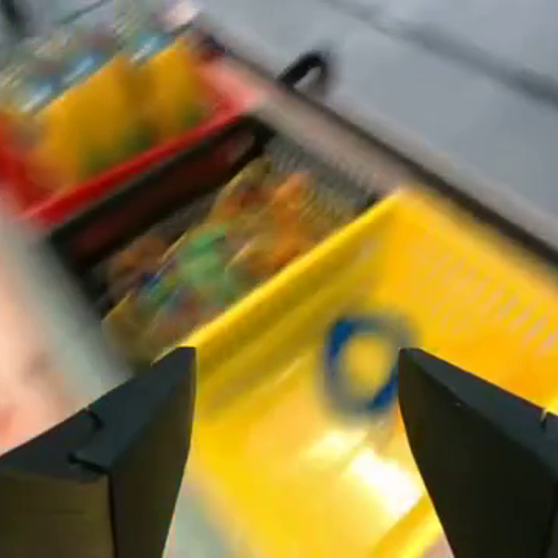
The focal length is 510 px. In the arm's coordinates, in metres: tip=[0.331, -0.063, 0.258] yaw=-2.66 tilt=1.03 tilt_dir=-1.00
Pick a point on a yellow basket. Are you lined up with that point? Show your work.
Yellow basket: pixel (306, 473)
Going straight down, the gripper lands at: (321, 517)
Gap right in the picture ≈ -0.005 m
Gap up in the picture ≈ 0.018 m
Picture right, in the arm's axes = (cos(yaw), sin(yaw)) = (cos(-2.66), sin(-2.66)) = (-0.886, -0.463)
Picture up, in the arm's axes = (-sin(yaw), cos(yaw)) = (0.463, -0.886)
Move = gap right × picture right + gap up × picture up = -0.005 × (-0.886, -0.463) + 0.018 × (0.463, -0.886) = (0.013, -0.014) m
Goal = tip + move = (0.331, -0.063) + (0.013, -0.014) = (0.344, -0.077) m
Length of the move = √(0.013² + (-0.014)²) = 0.019 m
Lined up (within 0.02 m)? 0.019 < 0.02, so yes
